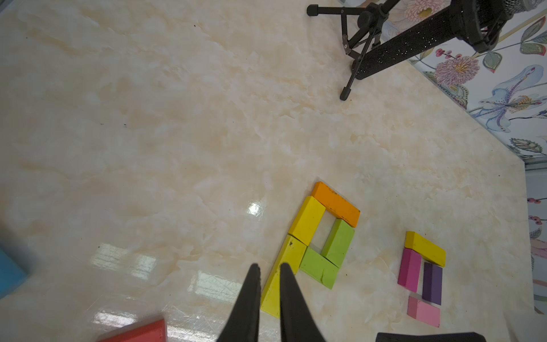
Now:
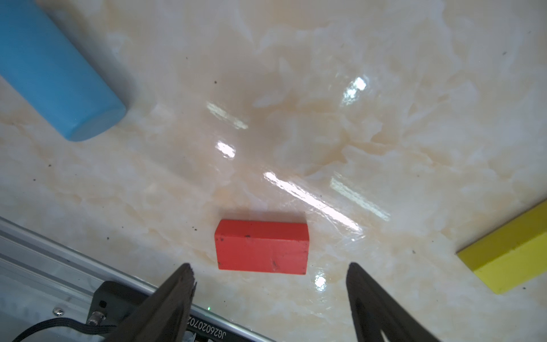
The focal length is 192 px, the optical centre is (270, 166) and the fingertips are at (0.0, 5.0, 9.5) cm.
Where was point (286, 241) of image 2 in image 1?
[146, 334]
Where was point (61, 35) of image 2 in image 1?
out of view
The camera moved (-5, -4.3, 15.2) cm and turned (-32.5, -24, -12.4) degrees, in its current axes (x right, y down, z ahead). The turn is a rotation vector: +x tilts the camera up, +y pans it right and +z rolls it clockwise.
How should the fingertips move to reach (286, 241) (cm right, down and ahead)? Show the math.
Match in image 1: (146, 334)
Lens distortion: small, but non-square pixels can throw off triangulation
Estimated depth ≈ 12.0 cm
Right of the camera ≈ 1.0 cm
Down from the camera ≈ 4.4 cm
From the fingertips = (right, down, depth) − fingertips = (1.0, 4.4, 12.0) − (0.0, 5.0, 9.5) = (1.0, -0.6, 2.5) cm
Between the fingers? no
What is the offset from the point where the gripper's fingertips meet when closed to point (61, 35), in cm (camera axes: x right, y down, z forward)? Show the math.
Match in image 1: out of view, so can't triangulate
Estimated depth ≈ 8.9 cm
Right of the camera ≈ -9.7 cm
Down from the camera ≈ -5.7 cm
From the fingertips = (right, down, depth) − fingertips = (-9.7, -5.7, 8.9) − (0.0, 5.0, 9.5) = (-9.7, -10.7, -0.6) cm
Between the fingers? no
